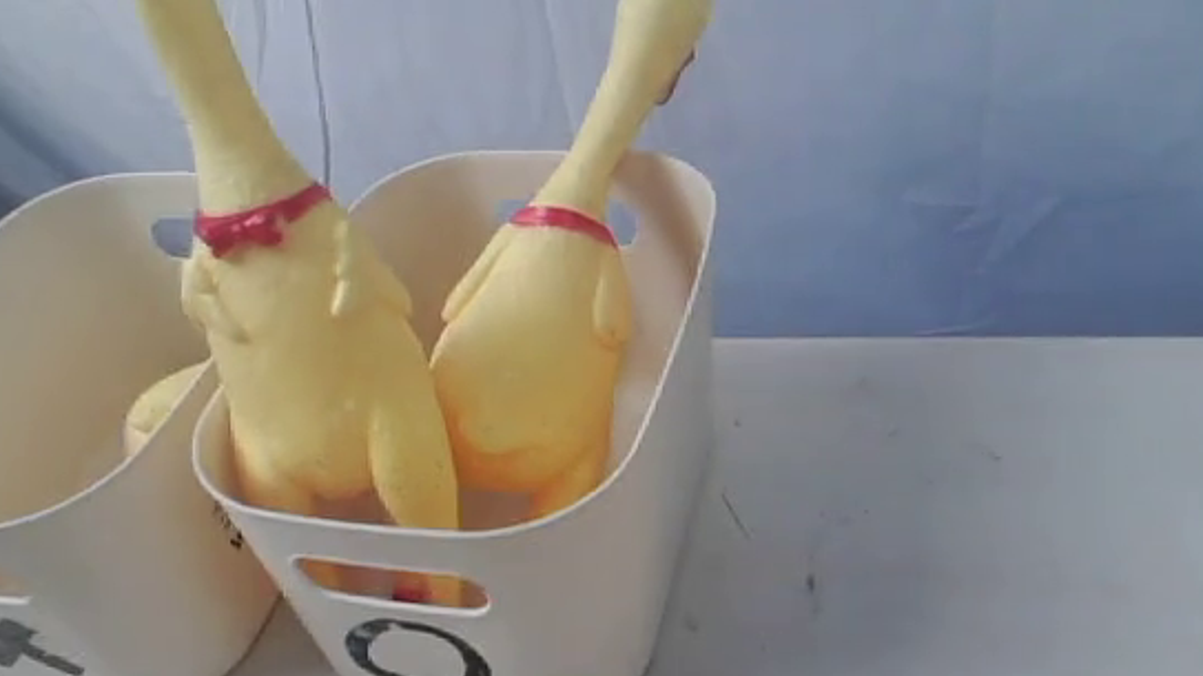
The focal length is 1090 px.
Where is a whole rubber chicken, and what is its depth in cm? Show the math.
Pixel: (302, 311)
Edge pixels: (183, 295), (368, 242)
Size in pixels = sqrt((368 - 183)^2 + (295 - 242)^2) = 192 px
Physical size: about 7.0 cm
Distance from the camera = focal length * physical size / size in pixels = 1090 * 7.0 / 192 = 39.7 cm
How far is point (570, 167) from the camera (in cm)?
49.6
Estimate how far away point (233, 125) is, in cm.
37.0
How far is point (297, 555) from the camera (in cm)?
40.2
